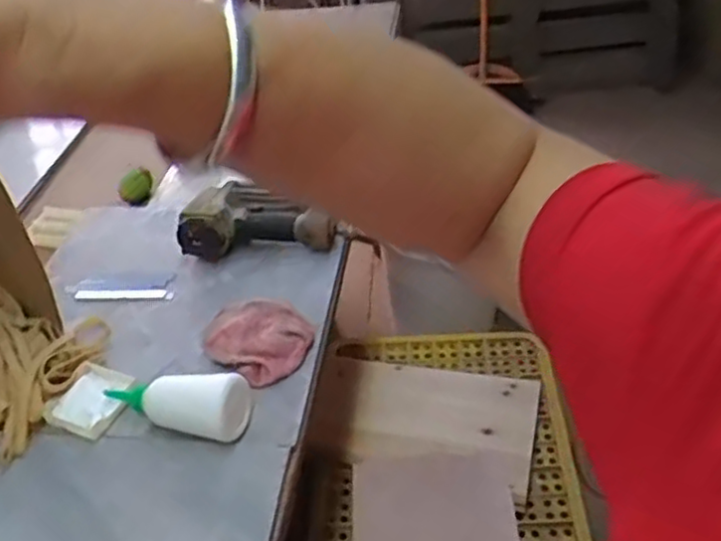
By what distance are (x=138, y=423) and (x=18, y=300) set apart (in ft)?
0.751

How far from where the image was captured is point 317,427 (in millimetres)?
1098

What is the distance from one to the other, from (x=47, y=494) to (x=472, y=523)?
46.3cm

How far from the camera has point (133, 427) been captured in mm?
722

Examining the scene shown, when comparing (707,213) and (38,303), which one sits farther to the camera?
(38,303)

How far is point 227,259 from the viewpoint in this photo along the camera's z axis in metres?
0.903

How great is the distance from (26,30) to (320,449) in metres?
0.967

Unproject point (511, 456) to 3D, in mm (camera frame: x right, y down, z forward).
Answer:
(227, 280, 1062)

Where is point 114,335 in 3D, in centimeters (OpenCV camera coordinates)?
(-28.7, 7.6, 82.4)

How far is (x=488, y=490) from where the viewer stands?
2.857 ft

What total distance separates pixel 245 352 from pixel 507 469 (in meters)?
0.504

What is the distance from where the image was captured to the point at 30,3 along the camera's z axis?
7.31 inches

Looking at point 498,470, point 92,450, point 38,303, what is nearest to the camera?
point 92,450

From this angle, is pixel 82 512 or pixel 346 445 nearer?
pixel 82 512

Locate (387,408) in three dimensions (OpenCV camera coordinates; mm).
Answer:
(43, 223, 1141)

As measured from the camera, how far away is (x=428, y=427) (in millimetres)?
1115

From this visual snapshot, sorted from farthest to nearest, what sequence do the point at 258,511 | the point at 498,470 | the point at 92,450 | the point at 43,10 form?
the point at 498,470, the point at 92,450, the point at 258,511, the point at 43,10

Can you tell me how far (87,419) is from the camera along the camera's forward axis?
728 millimetres

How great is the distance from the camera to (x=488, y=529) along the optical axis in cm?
81.8

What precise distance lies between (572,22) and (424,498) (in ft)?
7.544

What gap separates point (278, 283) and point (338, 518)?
38.7 centimetres

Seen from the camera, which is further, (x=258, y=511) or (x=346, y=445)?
(x=346, y=445)

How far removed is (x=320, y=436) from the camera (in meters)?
1.094
